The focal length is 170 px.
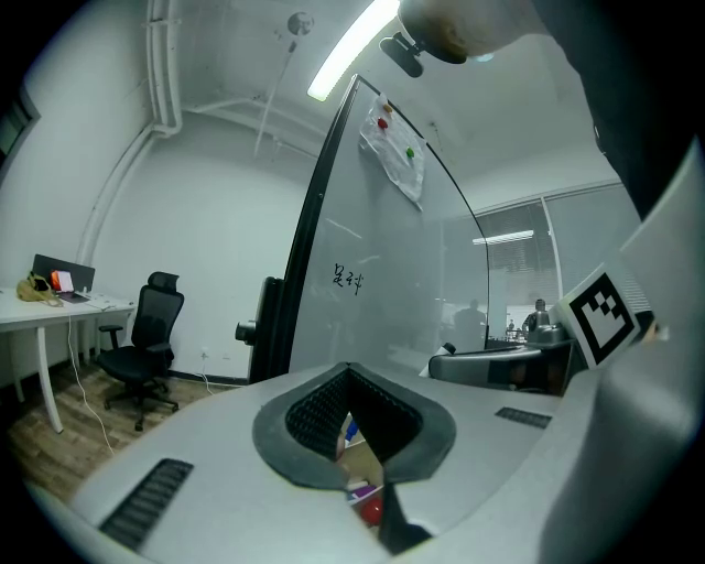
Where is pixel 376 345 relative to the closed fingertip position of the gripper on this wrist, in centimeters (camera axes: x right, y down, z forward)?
(3.0, 4.1, 12.9)

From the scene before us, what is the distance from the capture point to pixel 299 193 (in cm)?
215.0

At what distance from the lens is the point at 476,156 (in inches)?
64.94

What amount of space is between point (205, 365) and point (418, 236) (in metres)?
2.342

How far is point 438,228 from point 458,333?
0.351m

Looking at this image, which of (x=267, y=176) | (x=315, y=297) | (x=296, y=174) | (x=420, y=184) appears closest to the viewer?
(x=315, y=297)

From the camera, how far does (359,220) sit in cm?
22.9

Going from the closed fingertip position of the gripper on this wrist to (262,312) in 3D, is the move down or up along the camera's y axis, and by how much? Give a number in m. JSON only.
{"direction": "up", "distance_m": 0.026}

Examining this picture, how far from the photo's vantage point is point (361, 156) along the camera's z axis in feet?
0.787

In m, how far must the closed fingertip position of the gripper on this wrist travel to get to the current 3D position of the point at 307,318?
0.088

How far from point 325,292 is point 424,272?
0.241m

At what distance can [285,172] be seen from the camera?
2.039 m

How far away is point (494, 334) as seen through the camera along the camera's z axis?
1279 mm

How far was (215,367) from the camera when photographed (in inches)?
58.03

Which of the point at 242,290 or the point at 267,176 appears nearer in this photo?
the point at 242,290

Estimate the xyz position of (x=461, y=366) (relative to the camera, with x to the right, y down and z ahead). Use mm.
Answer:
(95, 72, 119)

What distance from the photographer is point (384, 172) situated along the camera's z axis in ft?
0.901

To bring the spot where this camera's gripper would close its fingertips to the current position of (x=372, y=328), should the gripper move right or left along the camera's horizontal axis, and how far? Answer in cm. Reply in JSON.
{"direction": "right", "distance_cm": 2.4}

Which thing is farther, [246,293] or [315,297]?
[246,293]

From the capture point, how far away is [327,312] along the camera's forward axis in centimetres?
19.2

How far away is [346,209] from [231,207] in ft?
7.122

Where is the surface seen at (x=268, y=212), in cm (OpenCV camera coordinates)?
(-106.4, -90.6, 191.2)

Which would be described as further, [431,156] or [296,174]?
[296,174]

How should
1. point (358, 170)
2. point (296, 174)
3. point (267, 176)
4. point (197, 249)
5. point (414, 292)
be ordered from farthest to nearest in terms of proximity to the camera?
point (296, 174) > point (267, 176) > point (197, 249) > point (414, 292) > point (358, 170)

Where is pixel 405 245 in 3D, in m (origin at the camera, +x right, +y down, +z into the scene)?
(0.102, -0.070, 0.298)

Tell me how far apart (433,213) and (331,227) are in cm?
32.9

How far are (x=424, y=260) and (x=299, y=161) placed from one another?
8.932ft
